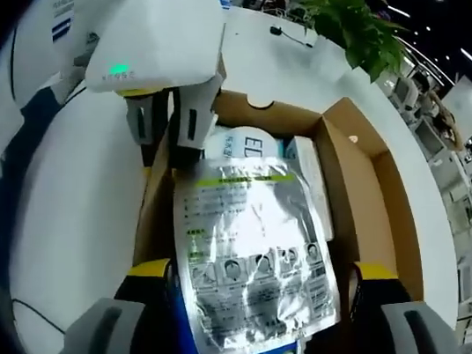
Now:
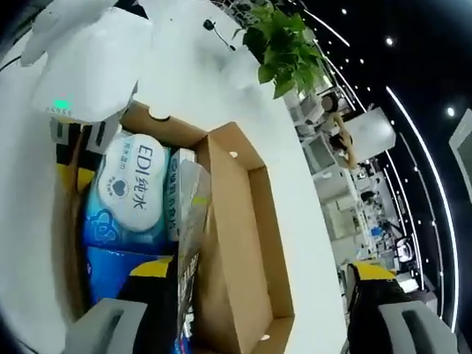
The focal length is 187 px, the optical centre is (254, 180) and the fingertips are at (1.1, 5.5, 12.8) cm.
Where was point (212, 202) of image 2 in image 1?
[346, 193]
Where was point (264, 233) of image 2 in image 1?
[396, 227]
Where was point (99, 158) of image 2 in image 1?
[196, 155]
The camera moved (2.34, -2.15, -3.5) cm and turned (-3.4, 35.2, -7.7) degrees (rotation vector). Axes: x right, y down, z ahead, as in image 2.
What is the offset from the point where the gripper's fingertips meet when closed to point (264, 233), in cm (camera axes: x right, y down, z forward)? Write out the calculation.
In image 1: (396, 227)
Lens distortion: too large to triangulate
Depth ≈ 31.8 cm
Right of the camera ≈ 1.9 cm
Down from the camera ≈ 9.3 cm
Offset = (right, down, depth) - fingertips = (1.9, 9.3, 31.8) - (1.1, 5.5, 12.8) = (0.8, 3.8, 19.0) cm
Would closing now pinch that exact spot? no
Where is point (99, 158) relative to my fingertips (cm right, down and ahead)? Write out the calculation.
In image 1: (196, 155)
Lens distortion: too large to triangulate
Depth ≈ 13.5 cm
Right of the camera ≈ -15.3 cm
Down from the camera ≈ -2.1 cm
Offset = (right, down, depth) - fingertips = (-15.3, -2.1, 13.5) - (1.1, 5.5, 12.8) = (-16.4, -7.6, 0.7) cm
Would closing now pinch that exact spot? no
